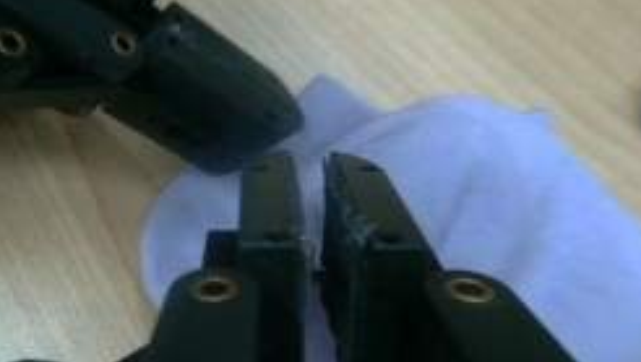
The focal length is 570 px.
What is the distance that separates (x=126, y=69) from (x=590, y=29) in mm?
139

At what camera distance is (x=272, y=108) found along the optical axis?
0.116m

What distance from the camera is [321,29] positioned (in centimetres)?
16.6

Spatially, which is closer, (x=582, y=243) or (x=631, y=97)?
(x=582, y=243)

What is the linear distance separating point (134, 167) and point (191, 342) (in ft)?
0.293

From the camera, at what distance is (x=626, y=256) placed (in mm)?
131

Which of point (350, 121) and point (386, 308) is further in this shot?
point (350, 121)

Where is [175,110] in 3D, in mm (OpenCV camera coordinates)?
(-30, -15, 115)

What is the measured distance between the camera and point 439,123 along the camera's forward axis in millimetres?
131

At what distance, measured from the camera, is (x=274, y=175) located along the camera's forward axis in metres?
0.096

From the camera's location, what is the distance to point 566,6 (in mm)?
179

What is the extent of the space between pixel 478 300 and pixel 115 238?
9.1 cm

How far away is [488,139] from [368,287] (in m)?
0.066

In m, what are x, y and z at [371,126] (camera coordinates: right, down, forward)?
(0.011, -0.012, 0.126)

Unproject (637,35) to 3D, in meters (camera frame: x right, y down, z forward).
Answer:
(0.091, -0.042, 0.176)

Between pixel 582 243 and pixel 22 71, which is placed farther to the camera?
pixel 582 243

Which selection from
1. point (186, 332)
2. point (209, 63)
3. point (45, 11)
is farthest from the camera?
point (209, 63)

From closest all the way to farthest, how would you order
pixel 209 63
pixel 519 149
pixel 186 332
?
pixel 186 332
pixel 209 63
pixel 519 149

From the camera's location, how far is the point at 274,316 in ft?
0.255

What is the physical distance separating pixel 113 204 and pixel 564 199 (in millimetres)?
104

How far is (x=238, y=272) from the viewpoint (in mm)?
74

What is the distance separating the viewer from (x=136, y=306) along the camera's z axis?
0.125 meters
